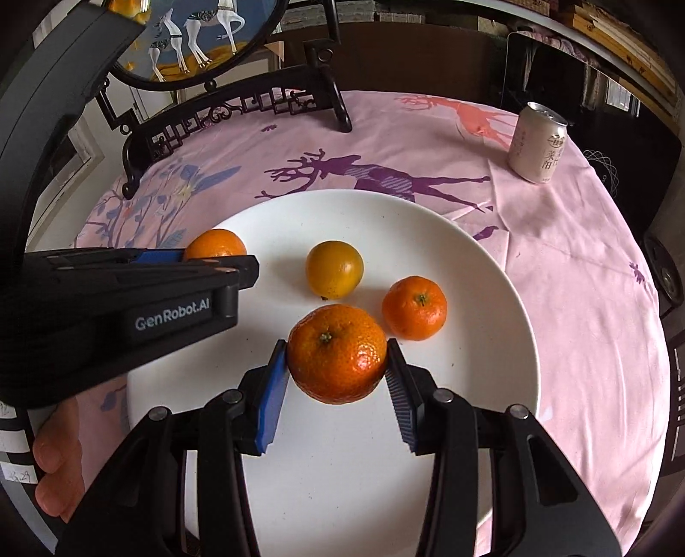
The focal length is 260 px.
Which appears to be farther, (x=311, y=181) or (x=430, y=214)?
(x=311, y=181)

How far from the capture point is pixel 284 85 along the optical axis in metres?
0.314

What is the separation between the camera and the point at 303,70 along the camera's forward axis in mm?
296

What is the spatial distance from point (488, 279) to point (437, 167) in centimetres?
16.3

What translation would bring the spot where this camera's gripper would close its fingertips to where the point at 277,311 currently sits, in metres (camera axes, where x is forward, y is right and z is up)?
(0.047, -0.043, 0.015)

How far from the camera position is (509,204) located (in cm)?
21.7

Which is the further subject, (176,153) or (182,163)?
(176,153)

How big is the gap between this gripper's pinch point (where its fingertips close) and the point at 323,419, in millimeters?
46

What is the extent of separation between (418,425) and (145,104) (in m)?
1.563

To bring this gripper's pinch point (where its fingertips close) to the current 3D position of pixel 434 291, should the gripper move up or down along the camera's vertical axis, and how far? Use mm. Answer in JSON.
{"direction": "up", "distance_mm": 30}

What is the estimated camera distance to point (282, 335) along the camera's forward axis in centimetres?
16.7

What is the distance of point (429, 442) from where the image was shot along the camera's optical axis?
0.200ft

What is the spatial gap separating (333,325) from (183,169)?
0.367 meters

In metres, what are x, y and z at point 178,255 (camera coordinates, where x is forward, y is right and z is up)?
(0.129, -0.091, 0.014)

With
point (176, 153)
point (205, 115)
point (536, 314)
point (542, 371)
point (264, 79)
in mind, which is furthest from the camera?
point (176, 153)

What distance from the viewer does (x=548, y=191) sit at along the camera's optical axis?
0.745 feet

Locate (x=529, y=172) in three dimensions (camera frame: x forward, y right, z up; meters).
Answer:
(0.231, 0.223, 0.126)

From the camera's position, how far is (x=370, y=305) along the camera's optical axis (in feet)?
0.564

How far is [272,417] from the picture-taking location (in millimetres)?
77

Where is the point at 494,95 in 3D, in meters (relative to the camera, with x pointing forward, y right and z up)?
(0.650, 0.560, 0.663)

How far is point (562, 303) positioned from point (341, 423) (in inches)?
7.45

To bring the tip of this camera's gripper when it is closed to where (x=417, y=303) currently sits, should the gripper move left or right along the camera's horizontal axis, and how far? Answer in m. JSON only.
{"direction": "right", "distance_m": 0.041}

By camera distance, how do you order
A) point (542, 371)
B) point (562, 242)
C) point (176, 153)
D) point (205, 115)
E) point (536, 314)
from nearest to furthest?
point (542, 371), point (536, 314), point (562, 242), point (205, 115), point (176, 153)

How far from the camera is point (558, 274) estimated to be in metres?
0.167

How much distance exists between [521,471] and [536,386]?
0.297 ft

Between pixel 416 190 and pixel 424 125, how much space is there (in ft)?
0.550

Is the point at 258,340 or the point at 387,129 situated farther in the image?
the point at 387,129
